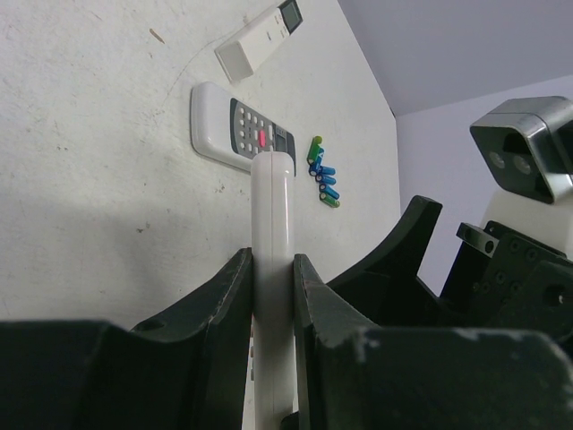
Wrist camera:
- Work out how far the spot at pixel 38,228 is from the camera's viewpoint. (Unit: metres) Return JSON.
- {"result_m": 0.159}
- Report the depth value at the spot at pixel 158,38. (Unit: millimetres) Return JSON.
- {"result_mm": 235}
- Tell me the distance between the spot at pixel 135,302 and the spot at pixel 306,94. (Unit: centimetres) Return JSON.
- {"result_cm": 33.4}
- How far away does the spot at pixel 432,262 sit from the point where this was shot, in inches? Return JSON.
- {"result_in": 31.4}
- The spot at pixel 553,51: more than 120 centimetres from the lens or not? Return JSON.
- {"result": false}
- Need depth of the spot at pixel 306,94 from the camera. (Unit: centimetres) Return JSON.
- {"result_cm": 43.9}
